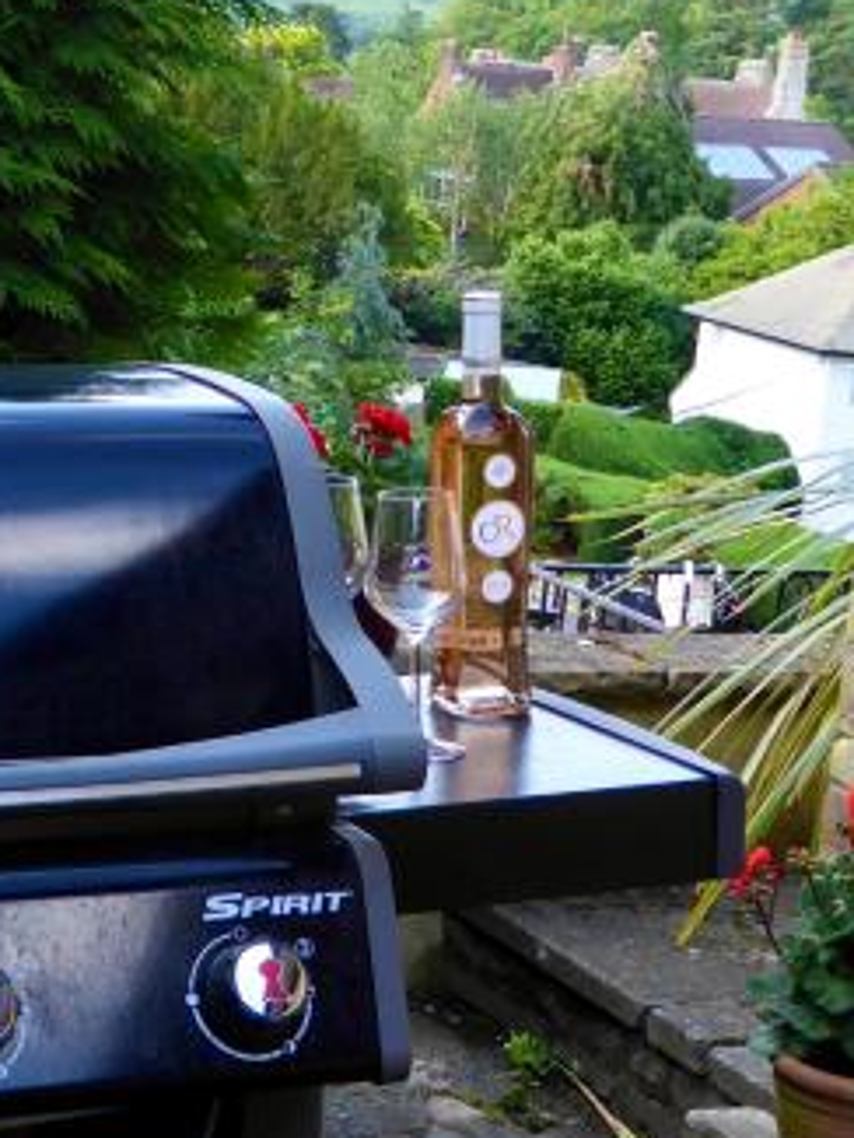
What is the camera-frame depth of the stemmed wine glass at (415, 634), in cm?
192.2
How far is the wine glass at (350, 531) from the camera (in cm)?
175.2
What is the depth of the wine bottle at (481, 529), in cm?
193.7
